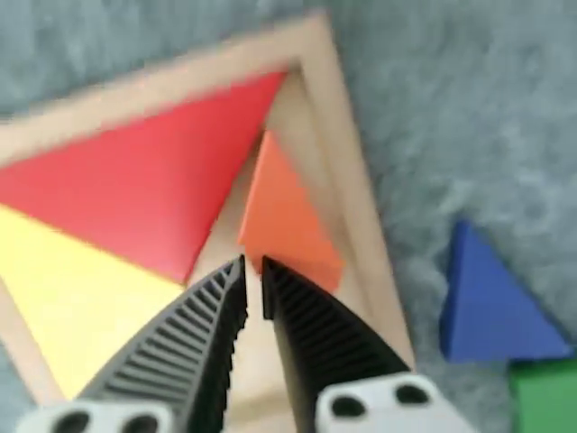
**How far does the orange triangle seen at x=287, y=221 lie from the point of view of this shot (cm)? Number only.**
12.3

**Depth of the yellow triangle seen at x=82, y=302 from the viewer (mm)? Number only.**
123

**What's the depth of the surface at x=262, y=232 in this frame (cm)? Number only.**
12.3

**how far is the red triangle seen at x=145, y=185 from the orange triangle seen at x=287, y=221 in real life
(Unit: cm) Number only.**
4.2

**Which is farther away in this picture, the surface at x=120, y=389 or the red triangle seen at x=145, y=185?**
red triangle seen at x=145, y=185

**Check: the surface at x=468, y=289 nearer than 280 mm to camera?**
yes

